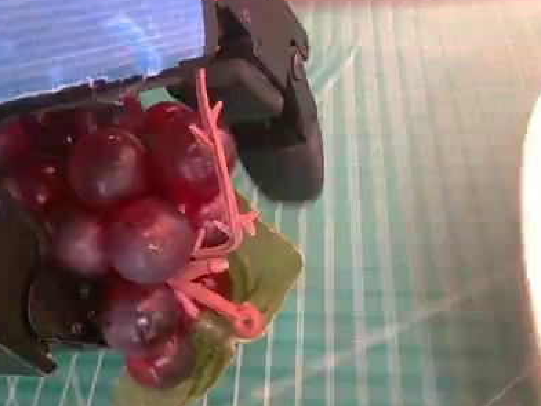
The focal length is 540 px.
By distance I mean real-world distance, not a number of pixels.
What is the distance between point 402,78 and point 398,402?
16.1cm

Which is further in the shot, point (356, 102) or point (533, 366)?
point (356, 102)

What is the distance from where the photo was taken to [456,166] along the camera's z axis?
0.235 m

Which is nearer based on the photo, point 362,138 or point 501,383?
point 501,383

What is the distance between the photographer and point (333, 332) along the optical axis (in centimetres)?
19.0

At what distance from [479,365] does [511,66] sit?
0.157 meters

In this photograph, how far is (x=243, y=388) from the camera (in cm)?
17.9

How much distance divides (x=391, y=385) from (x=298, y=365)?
0.096 ft

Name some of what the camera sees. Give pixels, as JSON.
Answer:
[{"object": "green leaf", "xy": [221, 345]}]

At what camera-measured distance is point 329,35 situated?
30.2 cm

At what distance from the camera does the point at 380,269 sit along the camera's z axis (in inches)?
8.07

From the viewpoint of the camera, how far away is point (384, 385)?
0.178 metres

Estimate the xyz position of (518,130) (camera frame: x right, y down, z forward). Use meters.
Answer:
(0.106, -0.032, 0.247)

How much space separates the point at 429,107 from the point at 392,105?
16 millimetres

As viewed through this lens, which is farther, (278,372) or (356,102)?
(356,102)

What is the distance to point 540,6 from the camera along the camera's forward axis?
30.2 cm

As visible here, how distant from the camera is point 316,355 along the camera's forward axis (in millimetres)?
185

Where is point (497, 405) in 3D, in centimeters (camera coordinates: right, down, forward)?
(6.7, 6.0, 17.3)
